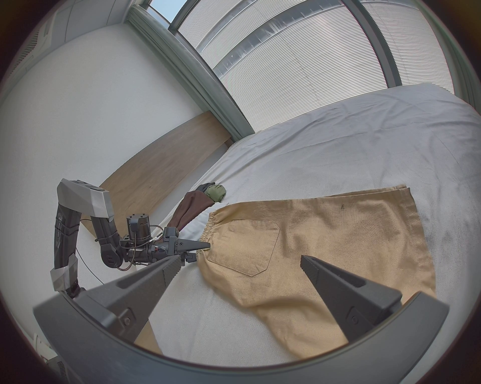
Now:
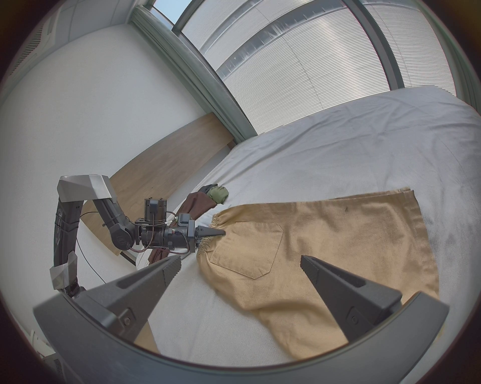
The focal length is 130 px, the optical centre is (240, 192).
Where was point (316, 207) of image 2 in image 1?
[312, 204]
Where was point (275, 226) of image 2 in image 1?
[272, 223]
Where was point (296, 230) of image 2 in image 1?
[292, 228]
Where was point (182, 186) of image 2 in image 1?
[179, 185]
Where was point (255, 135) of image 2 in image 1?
[252, 133]
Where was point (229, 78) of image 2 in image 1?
[226, 76]
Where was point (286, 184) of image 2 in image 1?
[282, 182]
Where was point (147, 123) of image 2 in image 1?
[144, 122]
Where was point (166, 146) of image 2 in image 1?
[164, 145]
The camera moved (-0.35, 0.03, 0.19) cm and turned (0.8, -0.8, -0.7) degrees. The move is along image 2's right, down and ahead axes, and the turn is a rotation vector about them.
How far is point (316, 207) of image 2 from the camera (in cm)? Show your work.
Same point in image 1: (312, 204)
Lens distortion: too large to triangulate
Estimated depth ≈ 23.6 cm
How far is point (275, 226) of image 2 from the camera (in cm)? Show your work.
Same point in image 1: (272, 223)
Lens distortion: small
Corrected for the turn = (272, 223) rotated by (-0.8, 0.8, 0.7) degrees = (274, 225)
Parallax in x = 274 − 275 = -1 px, too small to triangulate
Estimated depth ≈ 26.5 cm
